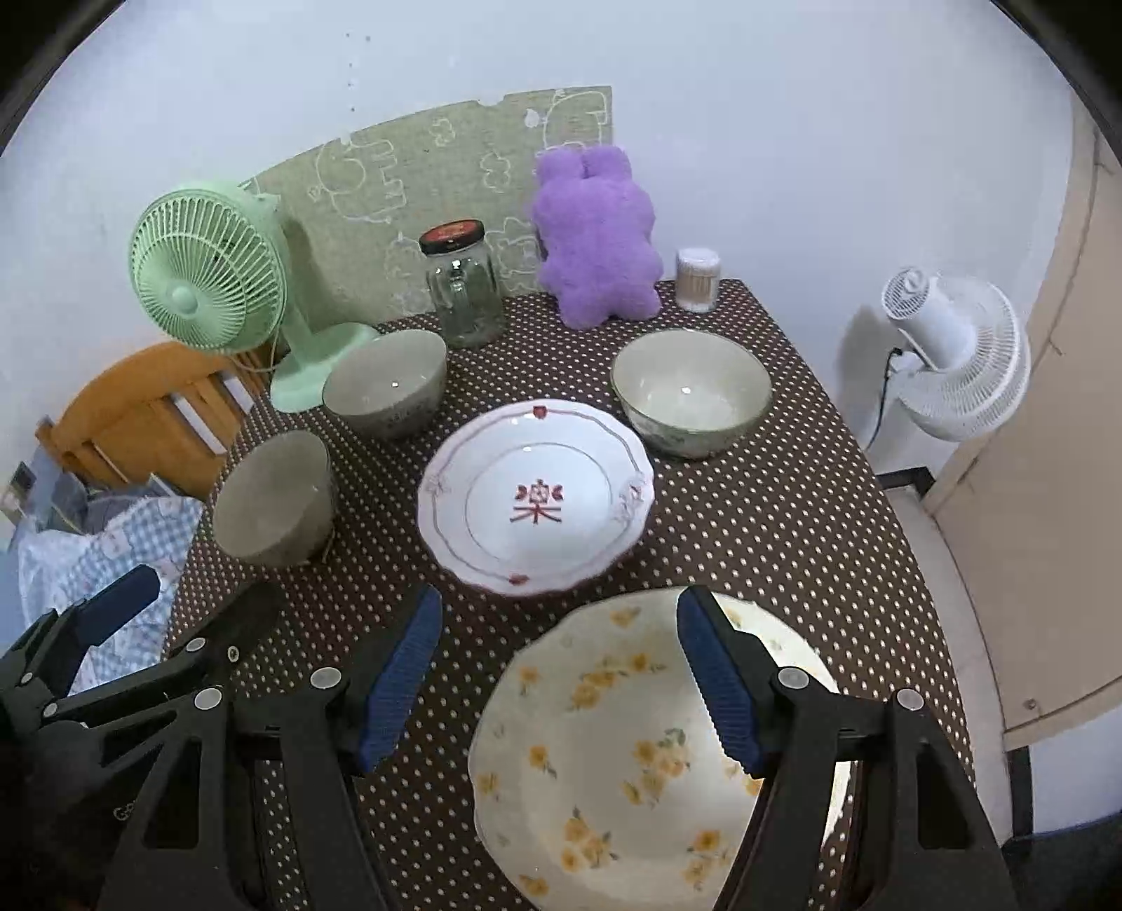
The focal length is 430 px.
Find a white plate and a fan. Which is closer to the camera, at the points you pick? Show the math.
White plate: pixel (535, 495), depth ~ 34.4 cm
Fan: pixel (231, 308), depth ~ 30.7 cm
Comparison: 30.7 < 34.4
Answer: fan
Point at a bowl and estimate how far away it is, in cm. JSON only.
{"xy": [387, 387], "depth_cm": 41.0}
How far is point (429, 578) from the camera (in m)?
0.313
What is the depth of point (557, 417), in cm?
36.5
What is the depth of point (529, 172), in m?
0.435
